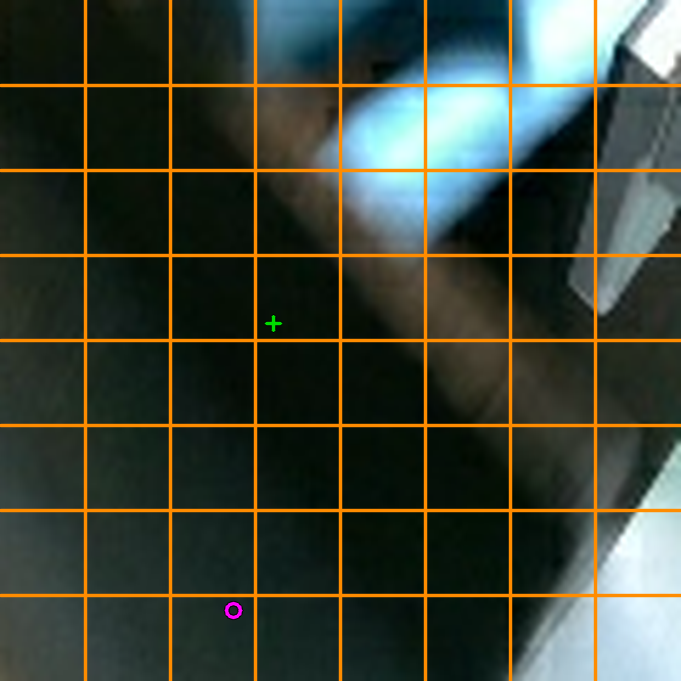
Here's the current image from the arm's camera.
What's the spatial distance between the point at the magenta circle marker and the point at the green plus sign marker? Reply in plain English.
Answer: A straight line from the point at the magenta circle marker to the point at the green plus sign marker would be 0.025 m long.
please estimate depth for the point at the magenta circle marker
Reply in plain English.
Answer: Along the camera's viewing axis, the point at the magenta circle marker is 0.100 m out.
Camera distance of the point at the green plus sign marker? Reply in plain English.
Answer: The distance between the lens and the point at the green plus sign marker is 0.107 m.
